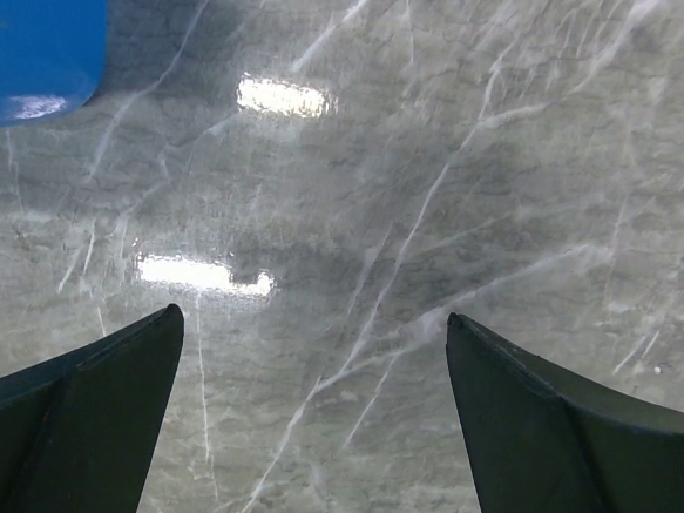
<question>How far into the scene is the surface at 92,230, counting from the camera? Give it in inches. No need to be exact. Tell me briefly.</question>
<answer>Measured from the camera, the surface at 92,230 is 8 in away.</answer>
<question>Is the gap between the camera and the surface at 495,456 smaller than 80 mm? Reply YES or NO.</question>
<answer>NO</answer>
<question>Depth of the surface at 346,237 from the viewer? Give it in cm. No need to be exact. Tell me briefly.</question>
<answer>Looking through the camera, the surface at 346,237 is about 21 cm away.</answer>
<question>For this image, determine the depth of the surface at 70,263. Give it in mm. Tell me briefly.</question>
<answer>The distance between the lens and the surface at 70,263 is 211 mm.</answer>
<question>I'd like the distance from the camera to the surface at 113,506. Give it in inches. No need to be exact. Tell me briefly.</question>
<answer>Seen from the camera, the surface at 113,506 lies at a depth of 4 in.</answer>
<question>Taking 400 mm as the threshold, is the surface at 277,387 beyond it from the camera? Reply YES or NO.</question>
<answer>NO</answer>
